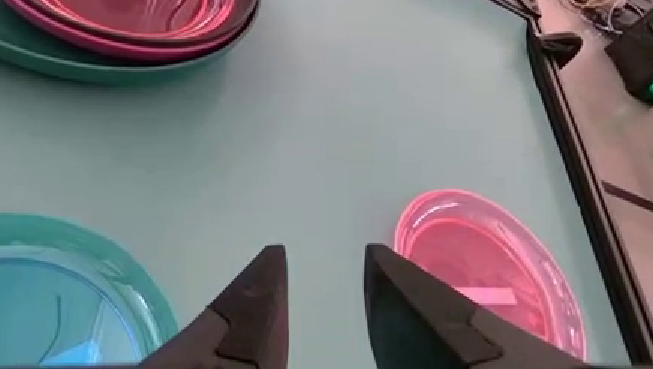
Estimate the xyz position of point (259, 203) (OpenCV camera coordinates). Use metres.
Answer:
(-0.044, 0.012, 0.316)

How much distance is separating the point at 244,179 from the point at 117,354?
0.138 metres

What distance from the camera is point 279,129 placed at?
1.186 feet

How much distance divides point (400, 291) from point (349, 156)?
29.9cm

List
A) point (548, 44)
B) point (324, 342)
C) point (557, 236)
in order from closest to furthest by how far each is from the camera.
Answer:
point (324, 342), point (557, 236), point (548, 44)

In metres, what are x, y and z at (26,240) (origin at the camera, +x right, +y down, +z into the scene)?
(-0.150, 0.028, 0.228)

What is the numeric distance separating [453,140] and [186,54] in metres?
0.249

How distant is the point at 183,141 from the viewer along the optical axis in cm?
31.5

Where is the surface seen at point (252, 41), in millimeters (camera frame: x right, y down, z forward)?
(-63, -119, 406)

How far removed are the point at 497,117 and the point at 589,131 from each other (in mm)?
2390

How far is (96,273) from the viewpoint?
0.237 meters

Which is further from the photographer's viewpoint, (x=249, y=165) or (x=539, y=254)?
(x=539, y=254)

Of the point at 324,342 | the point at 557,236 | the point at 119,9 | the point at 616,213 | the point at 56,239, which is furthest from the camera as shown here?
the point at 616,213

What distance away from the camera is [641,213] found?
2.360 m

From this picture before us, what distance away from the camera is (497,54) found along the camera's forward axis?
23.23 inches

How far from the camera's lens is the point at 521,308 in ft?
1.209

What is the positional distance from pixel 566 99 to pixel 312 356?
443mm

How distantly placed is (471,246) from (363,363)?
5.43 inches

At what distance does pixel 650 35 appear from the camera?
10.337 ft

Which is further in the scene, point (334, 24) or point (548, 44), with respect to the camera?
point (548, 44)

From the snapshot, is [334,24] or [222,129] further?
[334,24]

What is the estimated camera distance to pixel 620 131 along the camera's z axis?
278.9cm

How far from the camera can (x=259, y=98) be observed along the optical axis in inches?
14.61
